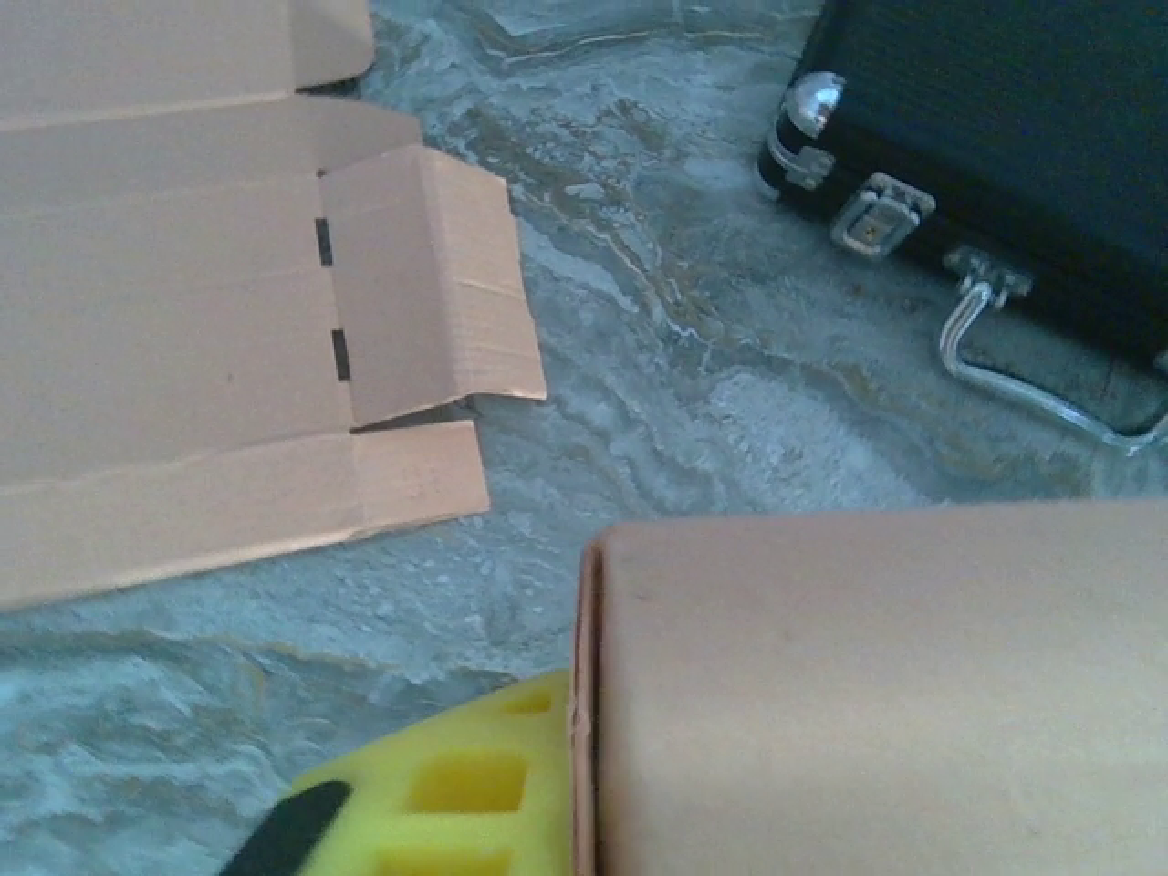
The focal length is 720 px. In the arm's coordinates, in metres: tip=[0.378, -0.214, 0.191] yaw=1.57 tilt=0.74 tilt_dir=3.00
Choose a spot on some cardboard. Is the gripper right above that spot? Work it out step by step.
Cardboard: pixel (922, 692)
Where the gripper would land: (542, 672)
Gap right in the picture ≈ 0.022 m
Gap up in the picture ≈ 0.004 m
Picture right, in the arm's axes = (cos(yaw), sin(yaw)) = (cos(1.57), sin(1.57)) = (0.001, 1.000)
Picture up, in the arm's axes = (-sin(yaw), cos(yaw)) = (-1.000, 0.001)
Move = gap right * picture right + gap up * picture up = 0.022 * (0.001, 1.000) + 0.004 * (-1.000, 0.001) = (-0.004, 0.022) m
Goal = tip + move = (0.378, -0.214) + (-0.004, 0.022) = (0.374, -0.192) m
Length of the move = sqrt((-0.004)^2 + 0.022^2) = 0.022 m
Lined up (within 0.02 m)? 0.022 >= 0.02, so no
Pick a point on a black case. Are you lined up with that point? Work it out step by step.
Black case: pixel (982, 141)
Where the gripper would land: (542, 672)
Gap right in the picture ≈ 0.150 m
Gap up in the picture ≈ 0.182 m
Picture right, in the arm's axes = (cos(yaw), sin(yaw)) = (cos(1.57), sin(1.57)) = (0.001, 1.000)
Picture up, in the arm's axes = (-sin(yaw), cos(yaw)) = (-1.000, 0.001)
Move = gap right * picture right + gap up * picture up = 0.150 * (0.001, 1.000) + 0.182 * (-1.000, 0.001) = (-0.182, 0.150) m
Goal = tip + move = (0.378, -0.214) + (-0.182, 0.150) = (0.196, -0.064) m
Length of the move = sqrt((-0.182)^2 + 0.150^2) = 0.236 m
Lined up (within 0.02 m)? 0.236 >= 0.02, so no
